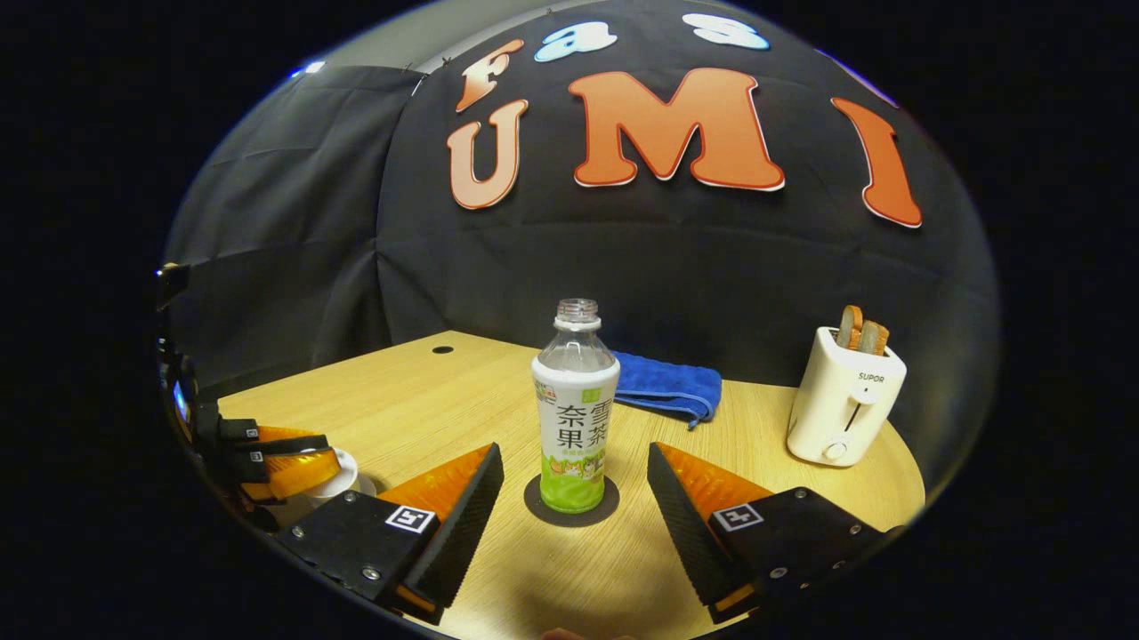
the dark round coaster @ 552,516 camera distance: 20.0cm
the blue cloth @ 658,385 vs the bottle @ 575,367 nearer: the bottle
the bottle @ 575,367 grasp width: 4.3cm
